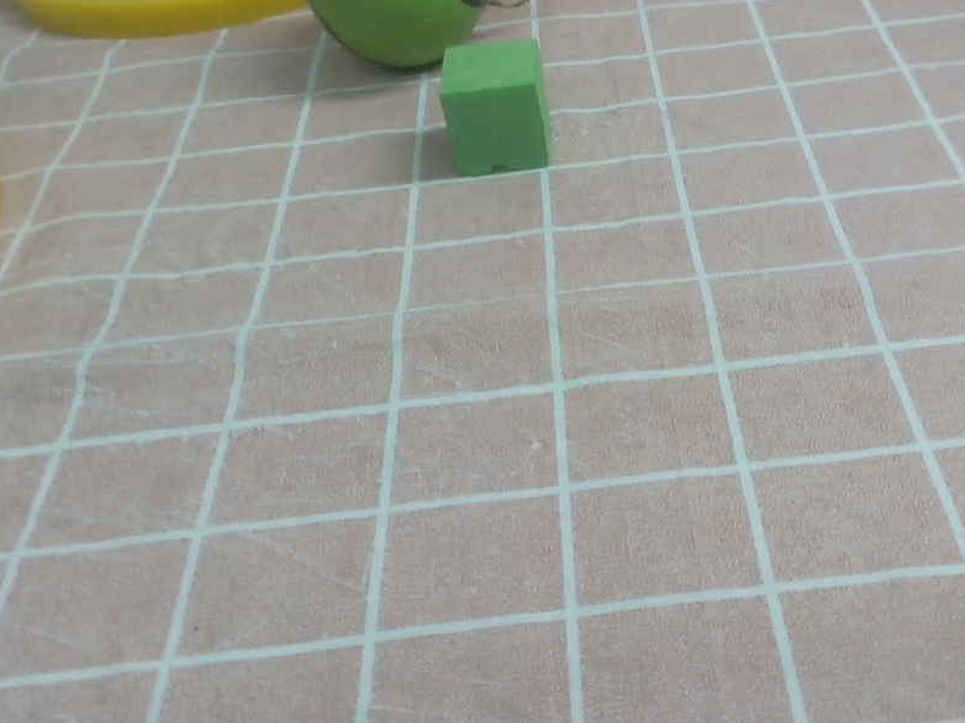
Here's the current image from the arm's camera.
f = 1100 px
What depth would a depth sensor at the camera report for the green cube?
A. 38.9 cm B. 18.2 cm
=> A.
Determine whether the green cube is narrower than 1.8 cm.
A. No B. Yes
=> A.
